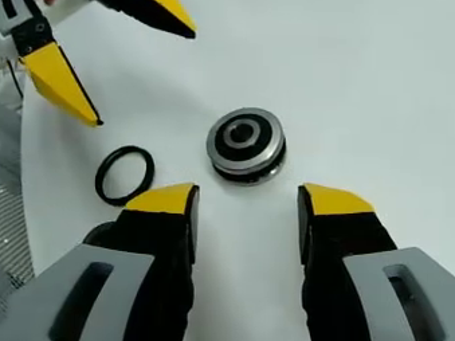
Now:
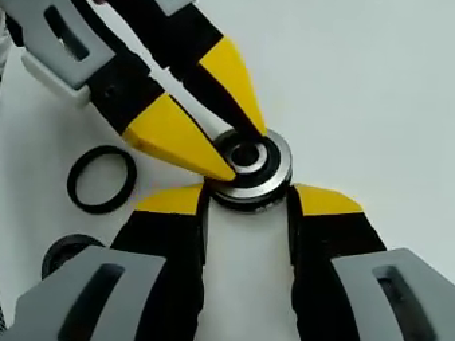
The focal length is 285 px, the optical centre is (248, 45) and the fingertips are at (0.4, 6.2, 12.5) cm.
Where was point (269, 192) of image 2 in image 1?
[264, 161]
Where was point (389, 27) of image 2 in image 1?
[374, 3]
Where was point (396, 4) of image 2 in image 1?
out of view
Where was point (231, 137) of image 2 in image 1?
[227, 121]
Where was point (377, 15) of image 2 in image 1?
out of view
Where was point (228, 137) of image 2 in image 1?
[225, 122]
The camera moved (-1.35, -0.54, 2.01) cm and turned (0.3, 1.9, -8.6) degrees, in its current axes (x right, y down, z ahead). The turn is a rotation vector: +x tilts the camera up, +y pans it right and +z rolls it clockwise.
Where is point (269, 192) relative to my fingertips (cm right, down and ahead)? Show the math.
Match in image 1: (264, 161)
Lens distortion: significant, but it mostly cancels in the depth
With the camera's turn undone = (264, 161) rotated by (-0.3, -1.9, 8.6) degrees = (237, 163)
Disparity in x = 237 - 269 = -32 px
Pixels from centre = 237 - 248 = -11 px
Depth = (focal length * move right - pixels from centre * move ahead) / disparity = (285 * (-1.35) - (-11) * 2.01) / (-32) = (-384.75 - (-22.11)) / (-32) = -362.64 / (-32) = 11.3 cm
Right of the camera ~ 0.9 cm
Down from the camera ~ 6.5 cm
Offset = (right, down, depth) - fingertips = (0.9, 6.5, 11.3) - (0.4, 6.2, 12.5) = (0.5, 0.3, -1.2) cm
Between the fingers? yes
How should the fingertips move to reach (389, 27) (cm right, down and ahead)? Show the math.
Match in image 1: (374, 3)
Lens distortion: too large to triangulate
Depth ~ 24.2 cm
Right of the camera ~ 13.1 cm
Down from the camera ~ -1.7 cm
Offset = (right, down, depth) - fingertips = (13.1, -1.7, 24.2) - (0.4, 6.2, 12.5) = (12.7, -7.9, 11.7) cm
Between the fingers? no
